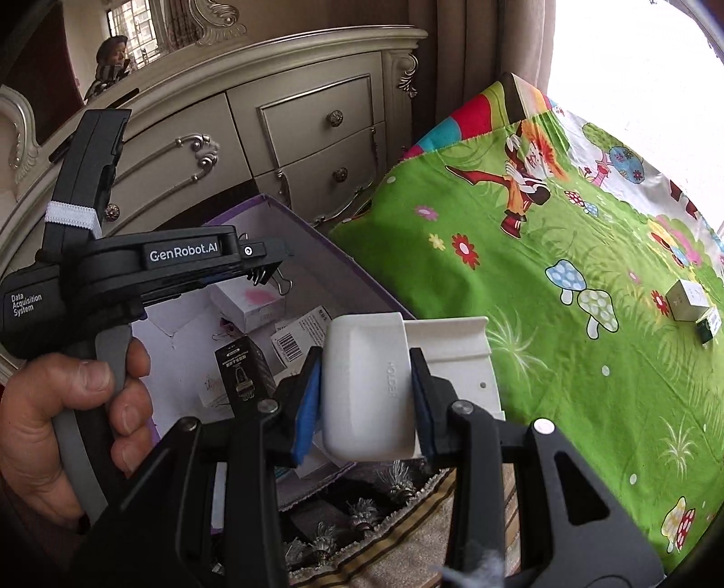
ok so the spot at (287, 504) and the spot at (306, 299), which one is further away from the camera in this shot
The spot at (306, 299) sits farther back.

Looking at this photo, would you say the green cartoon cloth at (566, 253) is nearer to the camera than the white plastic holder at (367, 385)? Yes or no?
No

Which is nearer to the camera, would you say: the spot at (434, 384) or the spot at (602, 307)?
The spot at (434, 384), by the look of it.

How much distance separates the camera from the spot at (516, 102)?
Its depth is about 31.3 centimetres.

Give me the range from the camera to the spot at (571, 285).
About 22.5 centimetres from the camera.

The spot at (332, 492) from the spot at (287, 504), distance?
Straight line: 6.2 centimetres.

